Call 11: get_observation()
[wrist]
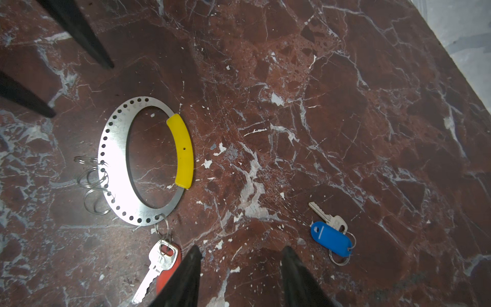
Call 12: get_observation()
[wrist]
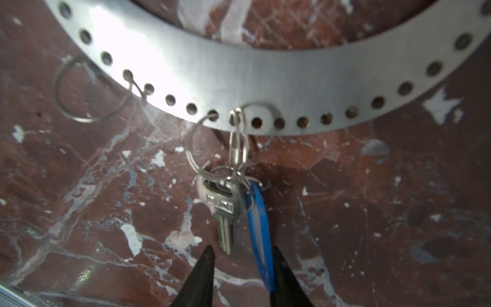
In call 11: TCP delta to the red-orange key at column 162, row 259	7.3 centimeters left, 7.1 centimeters down, 4.5 centimeters forward
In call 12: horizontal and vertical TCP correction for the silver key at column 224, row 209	0.6 centimeters left, 3.0 centimeters up
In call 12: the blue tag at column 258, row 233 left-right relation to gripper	right
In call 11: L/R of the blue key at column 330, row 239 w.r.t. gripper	right
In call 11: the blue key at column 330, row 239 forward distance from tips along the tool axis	7.1 centimeters
